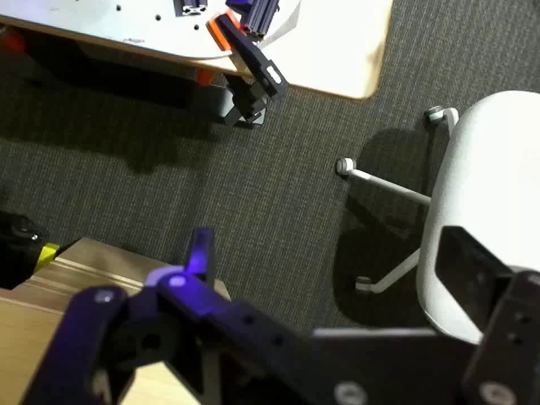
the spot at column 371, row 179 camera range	1167 mm
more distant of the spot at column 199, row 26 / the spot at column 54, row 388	the spot at column 199, row 26
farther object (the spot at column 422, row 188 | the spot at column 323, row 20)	the spot at column 422, row 188
